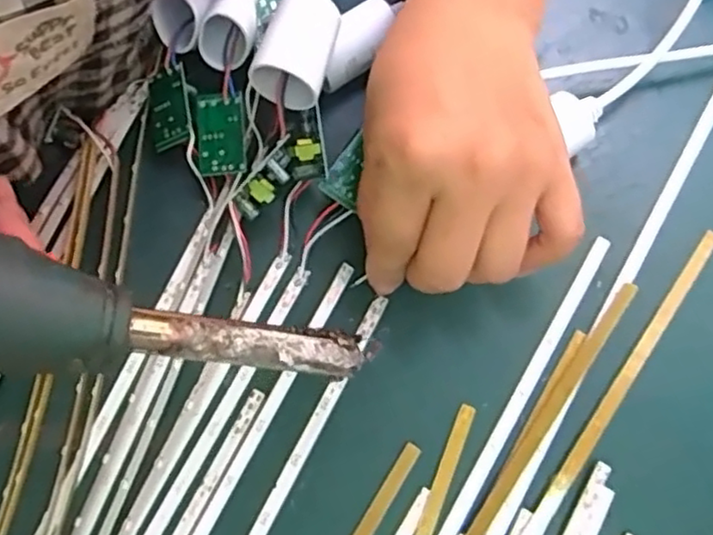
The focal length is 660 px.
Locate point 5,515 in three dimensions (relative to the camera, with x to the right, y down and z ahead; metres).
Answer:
(-0.139, 0.098, 0.271)

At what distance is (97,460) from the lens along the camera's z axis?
27.7 centimetres

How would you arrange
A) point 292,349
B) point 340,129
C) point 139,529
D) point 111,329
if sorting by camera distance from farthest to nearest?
point 340,129 > point 139,529 > point 292,349 > point 111,329

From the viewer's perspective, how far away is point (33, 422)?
0.278 metres

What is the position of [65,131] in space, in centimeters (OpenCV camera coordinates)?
(-13.6, -6.5, 30.6)

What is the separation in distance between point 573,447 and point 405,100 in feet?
0.518

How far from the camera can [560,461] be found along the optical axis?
274 mm

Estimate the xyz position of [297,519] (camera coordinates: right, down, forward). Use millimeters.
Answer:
(-24, 100, 273)

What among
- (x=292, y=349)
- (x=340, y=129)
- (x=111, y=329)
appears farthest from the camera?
(x=340, y=129)

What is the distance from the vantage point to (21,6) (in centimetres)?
19.7

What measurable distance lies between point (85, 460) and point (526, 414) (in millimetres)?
183

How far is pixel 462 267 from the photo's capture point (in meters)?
0.239

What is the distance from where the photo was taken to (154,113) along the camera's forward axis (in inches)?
11.79

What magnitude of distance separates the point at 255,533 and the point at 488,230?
151 mm

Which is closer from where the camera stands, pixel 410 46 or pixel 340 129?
pixel 410 46

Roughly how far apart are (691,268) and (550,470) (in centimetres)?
10.6

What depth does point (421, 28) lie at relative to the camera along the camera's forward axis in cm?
23.8

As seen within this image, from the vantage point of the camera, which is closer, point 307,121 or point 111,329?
point 111,329

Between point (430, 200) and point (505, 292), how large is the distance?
8.2 cm

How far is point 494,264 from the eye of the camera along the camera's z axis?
0.799 ft

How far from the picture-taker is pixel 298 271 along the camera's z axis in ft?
0.959

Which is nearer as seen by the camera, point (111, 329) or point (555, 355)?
point (111, 329)

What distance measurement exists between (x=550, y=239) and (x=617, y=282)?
0.191 ft
